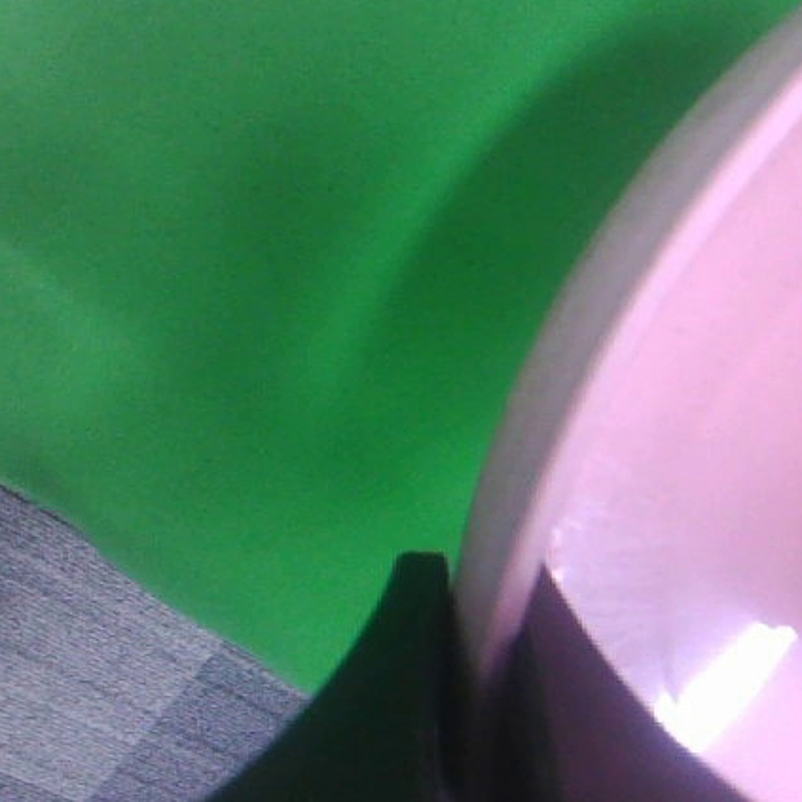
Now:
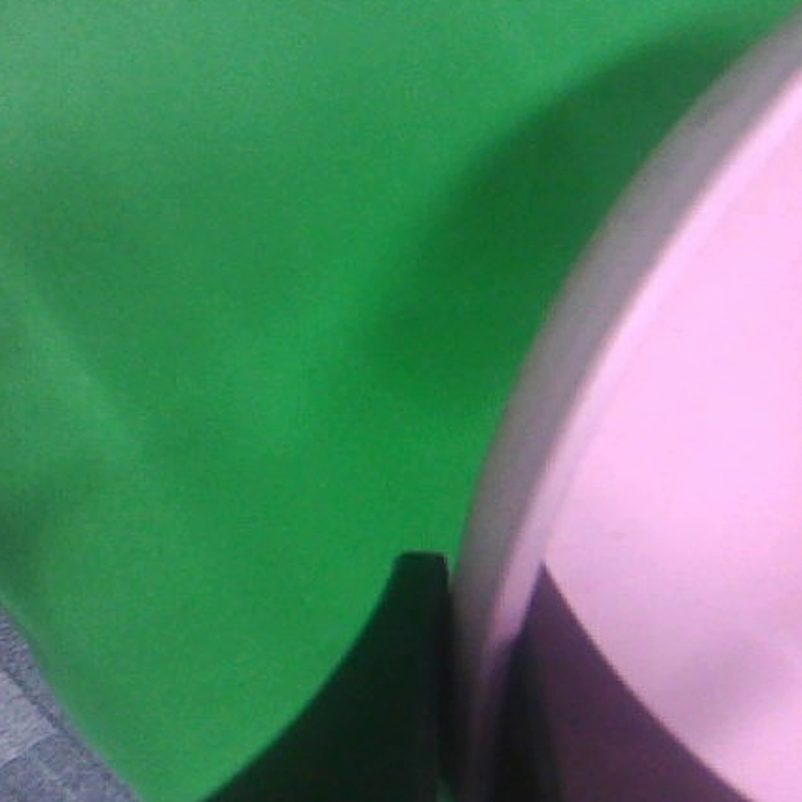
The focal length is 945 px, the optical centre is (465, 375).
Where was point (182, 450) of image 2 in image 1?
[135, 302]
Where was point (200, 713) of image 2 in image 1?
[259, 556]
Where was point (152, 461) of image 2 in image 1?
[108, 322]
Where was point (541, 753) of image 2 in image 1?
on the gripper
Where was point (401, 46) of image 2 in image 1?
out of view
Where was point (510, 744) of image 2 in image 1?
on the gripper
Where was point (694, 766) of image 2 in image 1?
on the gripper
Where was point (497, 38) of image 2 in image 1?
out of view
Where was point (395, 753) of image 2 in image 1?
on the gripper
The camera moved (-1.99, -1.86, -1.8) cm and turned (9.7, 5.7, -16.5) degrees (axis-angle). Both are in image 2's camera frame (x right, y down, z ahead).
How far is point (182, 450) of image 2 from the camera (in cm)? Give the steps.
Match in image 1: (135, 302)
Lens distortion: small
Corrected for the turn = (135, 302) rotated by (-9.7, -5.7, 16.5) degrees = (42, 353)
Shift in x = 42 - 182 = -140 px
Pixels from centre = 42 - 465 = -423 px
Depth = (focal length * move right - pixels from centre * move ahead) / shift = (945 * (-1.99) - (-423) * (-1.8)) / (-140) = (-1880.55 - 761.4) / (-140) = -2641.95 / (-140) = 18.9 cm
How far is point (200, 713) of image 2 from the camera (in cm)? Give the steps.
Match in image 1: (259, 556)
Lens distortion: small
Corrected for the turn = (259, 556) rotated by (-9.7, -5.7, 16.5) degrees = (77, 649)
Shift in x = 77 - 200 = -123 px
Pixels from centre = 77 - 465 = -388 px
Depth = (focal length * move right - pixels from centre * move ahead) / shift = (945 * (-1.99) - (-388) * (-1.8)) / (-123) = (-1880.55 - 698.4) / (-123) = -2578.95 / (-123) = 21.0 cm
